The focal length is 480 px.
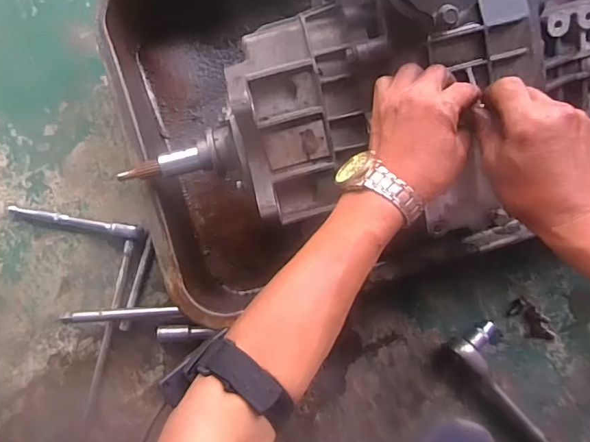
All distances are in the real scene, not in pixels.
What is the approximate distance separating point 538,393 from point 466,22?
44.7cm

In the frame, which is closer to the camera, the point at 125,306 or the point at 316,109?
the point at 316,109

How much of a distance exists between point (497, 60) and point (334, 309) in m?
0.282

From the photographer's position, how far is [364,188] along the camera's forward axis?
1.233 ft

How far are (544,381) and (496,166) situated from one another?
36.0 centimetres

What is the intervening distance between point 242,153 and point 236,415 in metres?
0.252

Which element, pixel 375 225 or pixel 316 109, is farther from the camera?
pixel 316 109

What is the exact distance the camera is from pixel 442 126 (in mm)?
368

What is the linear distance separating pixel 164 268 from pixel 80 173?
225 millimetres

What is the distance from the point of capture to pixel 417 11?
1.255ft

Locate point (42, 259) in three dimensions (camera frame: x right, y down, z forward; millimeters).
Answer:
(-347, 53, 638)

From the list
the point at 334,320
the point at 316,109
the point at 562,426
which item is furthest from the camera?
the point at 562,426

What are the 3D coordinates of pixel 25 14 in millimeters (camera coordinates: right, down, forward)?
(-381, -293, 652)

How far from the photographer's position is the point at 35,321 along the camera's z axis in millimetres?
634

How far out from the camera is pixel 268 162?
0.457 metres

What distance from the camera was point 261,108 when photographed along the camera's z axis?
45.0 cm

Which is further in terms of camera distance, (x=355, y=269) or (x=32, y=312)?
(x=32, y=312)

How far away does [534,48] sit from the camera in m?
0.451

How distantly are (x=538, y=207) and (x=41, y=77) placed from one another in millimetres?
636

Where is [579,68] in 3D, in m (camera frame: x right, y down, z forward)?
(0.280, -0.151, 0.482)

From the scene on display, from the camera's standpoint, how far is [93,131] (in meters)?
0.641

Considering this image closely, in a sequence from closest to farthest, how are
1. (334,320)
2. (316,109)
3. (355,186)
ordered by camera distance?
1. (334,320)
2. (355,186)
3. (316,109)

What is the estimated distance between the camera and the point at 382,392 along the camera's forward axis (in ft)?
1.998
